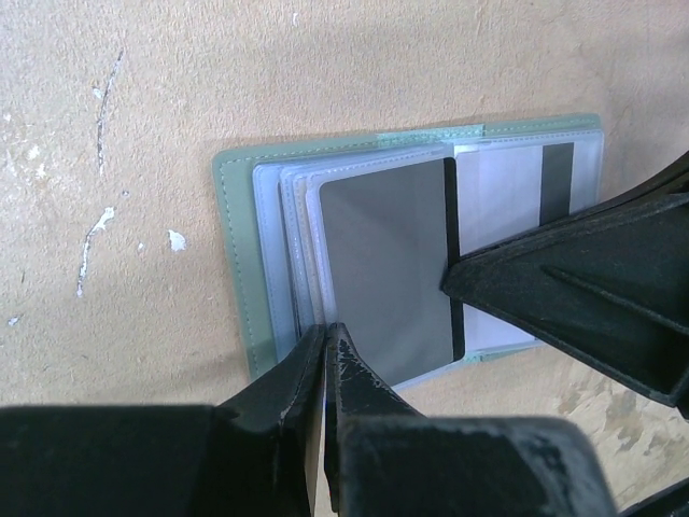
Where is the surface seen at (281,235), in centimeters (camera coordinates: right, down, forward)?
(-2.4, -0.9, 14.5)

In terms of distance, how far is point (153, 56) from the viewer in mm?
122

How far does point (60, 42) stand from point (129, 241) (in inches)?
2.28

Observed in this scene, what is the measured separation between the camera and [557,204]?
0.180 meters

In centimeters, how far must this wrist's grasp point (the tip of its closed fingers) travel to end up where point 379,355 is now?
3.0

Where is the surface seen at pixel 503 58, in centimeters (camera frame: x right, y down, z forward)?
(6.0, -7.9, 16.2)

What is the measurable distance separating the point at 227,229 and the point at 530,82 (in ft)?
0.437

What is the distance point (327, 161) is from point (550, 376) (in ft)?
0.541

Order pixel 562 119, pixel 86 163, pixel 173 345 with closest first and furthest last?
pixel 86 163 → pixel 173 345 → pixel 562 119

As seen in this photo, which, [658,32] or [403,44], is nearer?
[403,44]

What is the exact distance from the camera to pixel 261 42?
0.431ft

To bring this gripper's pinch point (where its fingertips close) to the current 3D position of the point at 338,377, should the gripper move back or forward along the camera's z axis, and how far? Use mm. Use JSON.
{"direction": "back", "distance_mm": 56}

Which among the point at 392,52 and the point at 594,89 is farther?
the point at 594,89

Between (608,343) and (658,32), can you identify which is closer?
(608,343)

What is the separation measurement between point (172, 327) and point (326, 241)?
61 millimetres

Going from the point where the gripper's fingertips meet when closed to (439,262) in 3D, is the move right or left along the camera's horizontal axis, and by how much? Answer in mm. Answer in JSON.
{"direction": "right", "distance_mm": 44}

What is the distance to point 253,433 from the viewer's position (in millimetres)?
41

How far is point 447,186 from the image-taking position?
0.162 meters

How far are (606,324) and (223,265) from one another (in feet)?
0.435

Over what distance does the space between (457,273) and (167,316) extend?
10.7 centimetres

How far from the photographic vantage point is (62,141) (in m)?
0.120

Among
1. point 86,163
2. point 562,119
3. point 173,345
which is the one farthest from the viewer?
point 562,119

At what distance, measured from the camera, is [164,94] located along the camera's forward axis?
0.126 m

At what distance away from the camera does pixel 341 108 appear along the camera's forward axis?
14.5 cm

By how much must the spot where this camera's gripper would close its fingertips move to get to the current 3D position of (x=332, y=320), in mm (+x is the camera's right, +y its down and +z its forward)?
(2, -3, 6)

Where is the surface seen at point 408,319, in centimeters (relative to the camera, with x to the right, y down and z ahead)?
(2.3, 2.3, 16.8)

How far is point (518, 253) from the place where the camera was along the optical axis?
0.494ft
